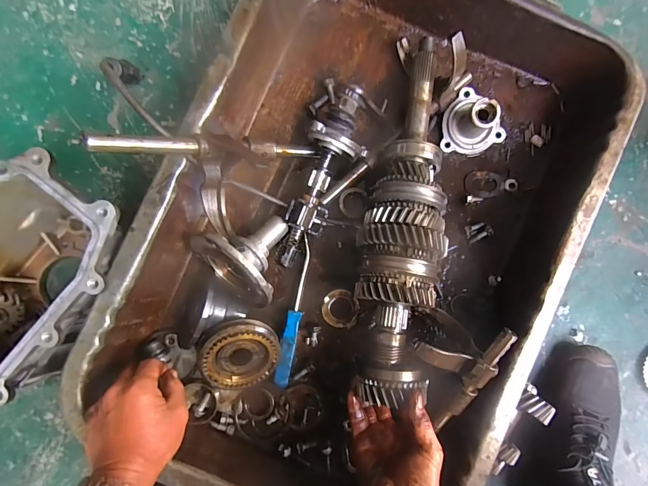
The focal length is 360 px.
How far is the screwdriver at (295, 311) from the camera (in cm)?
46.2
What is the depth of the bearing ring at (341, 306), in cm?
47.4
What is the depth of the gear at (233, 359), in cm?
42.7
